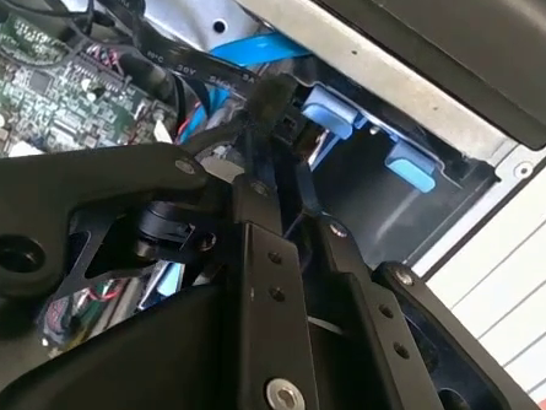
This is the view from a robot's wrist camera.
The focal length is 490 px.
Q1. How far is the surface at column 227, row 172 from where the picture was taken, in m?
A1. 0.131 metres

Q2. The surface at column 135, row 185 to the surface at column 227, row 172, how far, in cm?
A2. 3.7 centimetres

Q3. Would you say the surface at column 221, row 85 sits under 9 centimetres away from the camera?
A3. nope

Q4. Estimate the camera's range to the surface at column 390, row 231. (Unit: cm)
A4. 19.5 centimetres

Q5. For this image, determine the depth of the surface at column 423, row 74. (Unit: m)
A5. 0.131 metres

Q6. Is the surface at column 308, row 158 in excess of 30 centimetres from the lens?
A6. nope

